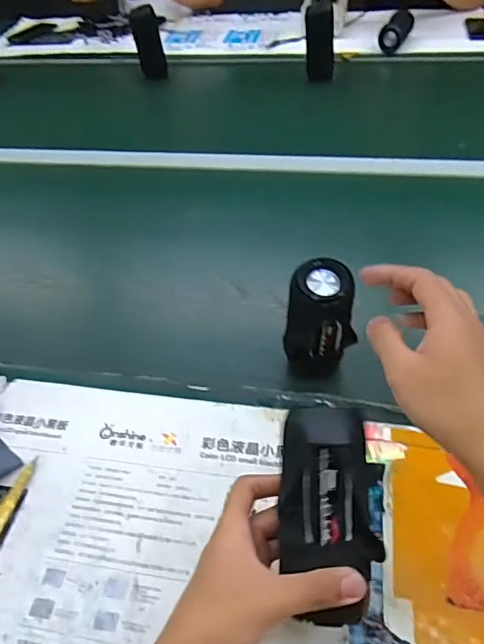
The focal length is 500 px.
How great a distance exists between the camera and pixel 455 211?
3.169ft

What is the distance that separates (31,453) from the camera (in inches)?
20.79

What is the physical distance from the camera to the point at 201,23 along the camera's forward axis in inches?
61.43

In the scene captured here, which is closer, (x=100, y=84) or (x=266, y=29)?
(x=100, y=84)

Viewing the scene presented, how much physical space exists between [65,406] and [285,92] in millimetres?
1030

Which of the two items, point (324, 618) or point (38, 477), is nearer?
point (324, 618)

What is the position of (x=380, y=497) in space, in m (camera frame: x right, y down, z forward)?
(0.132, 0.168, 0.475)

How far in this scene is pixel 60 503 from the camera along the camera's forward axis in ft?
1.608

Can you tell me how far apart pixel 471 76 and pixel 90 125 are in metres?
0.999

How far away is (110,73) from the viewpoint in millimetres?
1288

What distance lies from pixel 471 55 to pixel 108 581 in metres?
1.417

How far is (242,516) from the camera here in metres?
0.376

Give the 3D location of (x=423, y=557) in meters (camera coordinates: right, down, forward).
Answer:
(0.159, 0.207, 0.437)

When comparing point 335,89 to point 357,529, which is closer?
point 357,529

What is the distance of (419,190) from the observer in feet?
3.215

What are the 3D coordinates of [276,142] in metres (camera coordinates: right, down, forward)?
(0.092, -0.473, 1.310)

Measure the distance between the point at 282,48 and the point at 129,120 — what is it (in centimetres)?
46.3

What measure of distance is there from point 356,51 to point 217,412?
111.7cm

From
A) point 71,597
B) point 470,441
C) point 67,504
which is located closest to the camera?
point 470,441

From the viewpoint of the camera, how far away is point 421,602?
0.413m

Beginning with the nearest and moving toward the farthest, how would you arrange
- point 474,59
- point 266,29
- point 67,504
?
point 67,504 < point 474,59 < point 266,29

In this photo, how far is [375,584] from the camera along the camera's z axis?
0.426m

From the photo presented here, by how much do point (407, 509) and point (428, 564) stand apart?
1.92 inches
